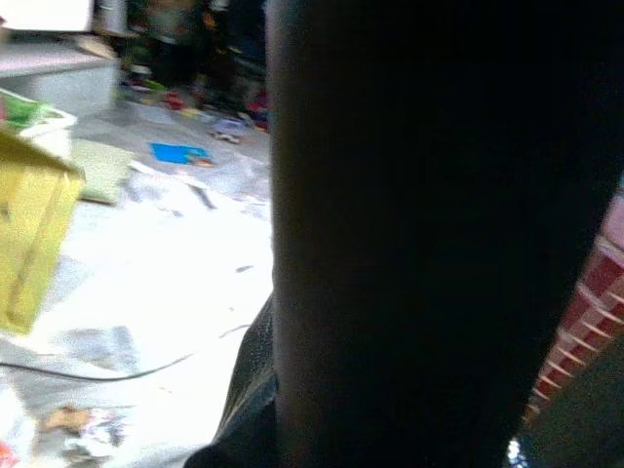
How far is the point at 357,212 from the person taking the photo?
0.061 metres

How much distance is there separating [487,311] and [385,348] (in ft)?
0.056

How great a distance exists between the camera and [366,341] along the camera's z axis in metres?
0.065

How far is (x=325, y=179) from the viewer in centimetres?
6.2

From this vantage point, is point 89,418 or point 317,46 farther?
point 89,418

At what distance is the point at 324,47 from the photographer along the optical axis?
2.35 inches

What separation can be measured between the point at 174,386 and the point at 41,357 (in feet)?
0.973

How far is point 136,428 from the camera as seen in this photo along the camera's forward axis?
835 millimetres

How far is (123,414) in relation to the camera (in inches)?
33.36

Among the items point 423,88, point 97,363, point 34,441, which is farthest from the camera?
point 97,363

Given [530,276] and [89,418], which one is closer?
[530,276]

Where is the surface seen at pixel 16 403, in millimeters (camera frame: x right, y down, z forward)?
(-594, 340, 800)

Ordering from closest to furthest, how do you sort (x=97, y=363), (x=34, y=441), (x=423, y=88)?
1. (x=423, y=88)
2. (x=34, y=441)
3. (x=97, y=363)

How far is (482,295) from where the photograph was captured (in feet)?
0.202

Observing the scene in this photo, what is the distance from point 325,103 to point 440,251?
0.093 feet

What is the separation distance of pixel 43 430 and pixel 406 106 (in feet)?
3.235

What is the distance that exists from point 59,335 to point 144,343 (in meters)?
0.190

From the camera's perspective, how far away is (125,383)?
35.60 inches

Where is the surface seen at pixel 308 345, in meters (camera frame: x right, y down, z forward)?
(-0.001, 0.019, 0.067)

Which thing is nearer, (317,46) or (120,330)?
(317,46)

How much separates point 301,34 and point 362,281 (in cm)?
4.0

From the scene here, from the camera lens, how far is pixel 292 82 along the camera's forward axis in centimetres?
6.2

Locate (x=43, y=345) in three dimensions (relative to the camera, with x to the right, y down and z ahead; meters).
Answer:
(-0.618, 0.258, 0.910)
